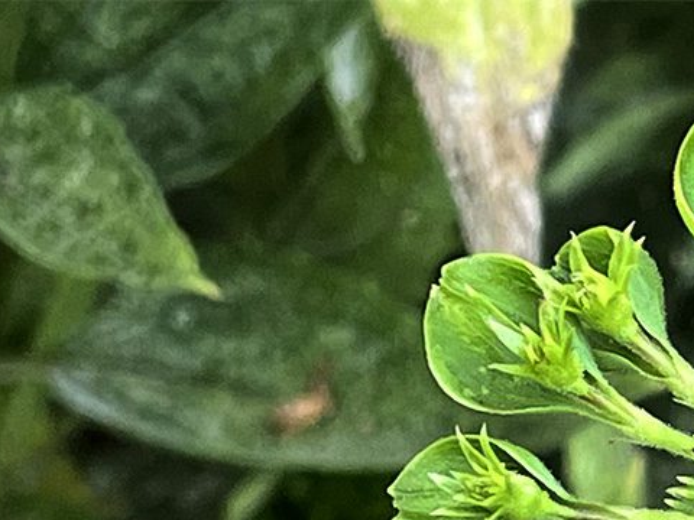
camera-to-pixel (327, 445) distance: 0.239 metres
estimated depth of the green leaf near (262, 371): 0.251 metres
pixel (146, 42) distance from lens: 0.246 metres
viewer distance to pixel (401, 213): 0.270 metres
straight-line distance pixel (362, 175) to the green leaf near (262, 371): 0.031 metres
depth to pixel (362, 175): 0.271 metres
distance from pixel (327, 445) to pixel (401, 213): 0.041 metres
